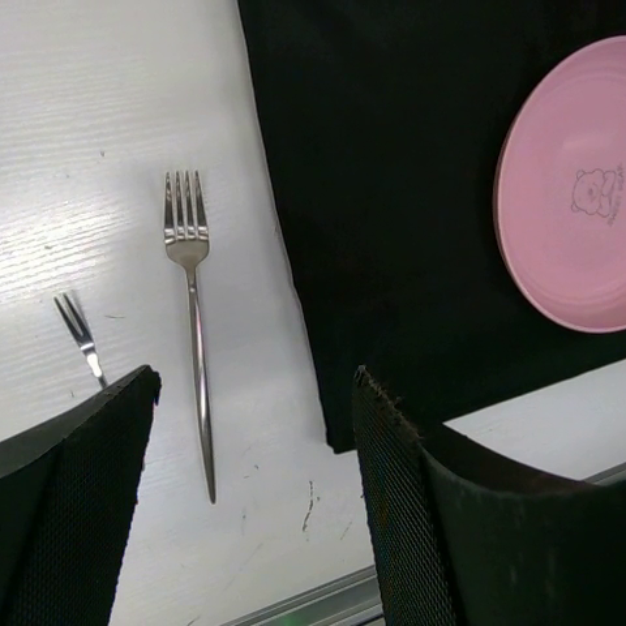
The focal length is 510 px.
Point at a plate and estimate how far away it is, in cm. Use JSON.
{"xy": [591, 196], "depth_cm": 37.2}
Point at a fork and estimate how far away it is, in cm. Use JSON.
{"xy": [72, 318], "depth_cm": 31.2}
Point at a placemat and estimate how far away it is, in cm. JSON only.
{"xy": [391, 98], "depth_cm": 32.5}
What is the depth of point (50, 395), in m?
0.318
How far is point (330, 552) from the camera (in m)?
0.389
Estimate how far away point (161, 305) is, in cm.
32.3
